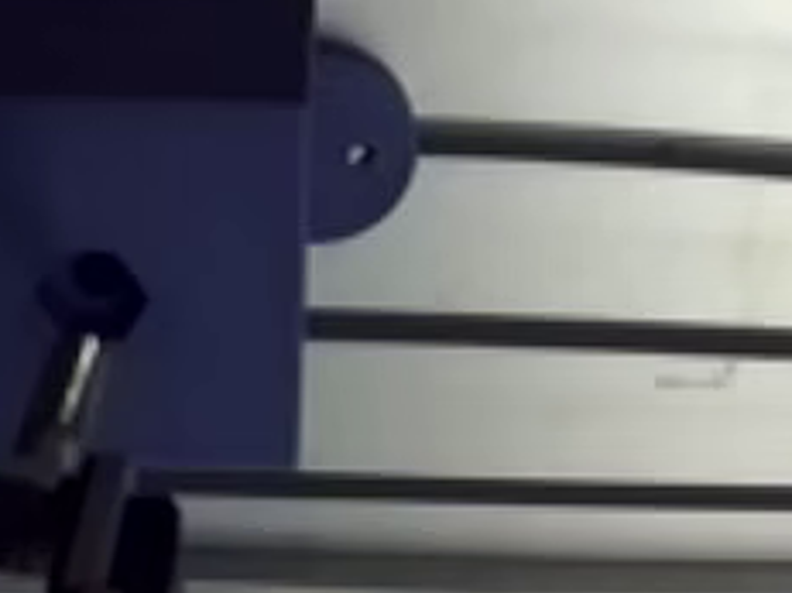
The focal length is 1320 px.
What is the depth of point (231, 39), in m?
0.229
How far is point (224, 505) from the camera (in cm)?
34.9
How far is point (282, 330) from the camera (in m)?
0.230
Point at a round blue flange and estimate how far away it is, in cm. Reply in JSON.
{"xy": [361, 118], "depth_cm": 27.1}
